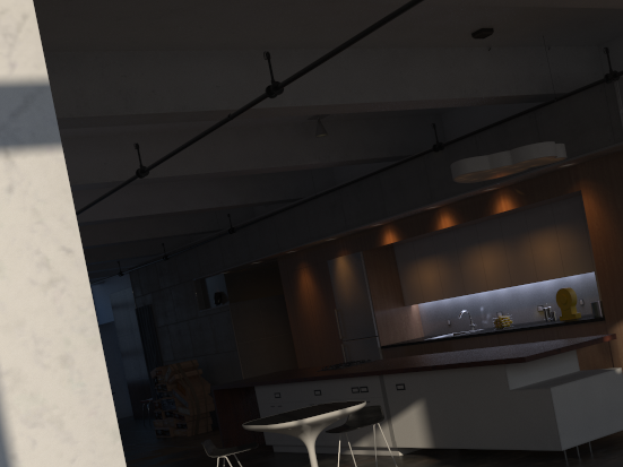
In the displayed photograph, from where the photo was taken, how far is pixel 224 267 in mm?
17287

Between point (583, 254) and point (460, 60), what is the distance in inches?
117

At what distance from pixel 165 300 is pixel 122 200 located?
5812 mm

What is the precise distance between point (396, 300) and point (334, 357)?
1589mm

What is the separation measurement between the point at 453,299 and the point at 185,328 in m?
6.71

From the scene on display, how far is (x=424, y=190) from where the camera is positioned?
12201 mm

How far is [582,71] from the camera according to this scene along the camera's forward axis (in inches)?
423

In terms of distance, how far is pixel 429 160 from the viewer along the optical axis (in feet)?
39.6

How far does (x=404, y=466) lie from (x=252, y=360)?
307 inches

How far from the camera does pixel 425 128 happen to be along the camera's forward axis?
13266 millimetres

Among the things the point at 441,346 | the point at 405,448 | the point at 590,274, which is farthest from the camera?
the point at 441,346

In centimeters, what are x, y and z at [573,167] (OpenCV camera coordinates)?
(282, -72, 1068)

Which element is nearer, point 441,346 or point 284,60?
point 284,60

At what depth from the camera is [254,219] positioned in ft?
52.8

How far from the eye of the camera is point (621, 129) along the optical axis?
9.42m

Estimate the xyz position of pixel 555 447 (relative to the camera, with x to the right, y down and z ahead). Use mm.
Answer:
(2093, 1831, 8338)

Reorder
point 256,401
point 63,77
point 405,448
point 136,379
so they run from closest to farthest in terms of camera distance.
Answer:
point 63,77 → point 405,448 → point 256,401 → point 136,379

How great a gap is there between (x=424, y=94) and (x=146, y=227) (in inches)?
343

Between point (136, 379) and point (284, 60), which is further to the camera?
point (136, 379)

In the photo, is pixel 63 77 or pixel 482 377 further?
pixel 482 377

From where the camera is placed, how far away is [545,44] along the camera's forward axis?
10439 mm

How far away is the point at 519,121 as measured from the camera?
10.6 metres

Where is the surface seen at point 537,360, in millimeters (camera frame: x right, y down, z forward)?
(2073, 1156, 8997)
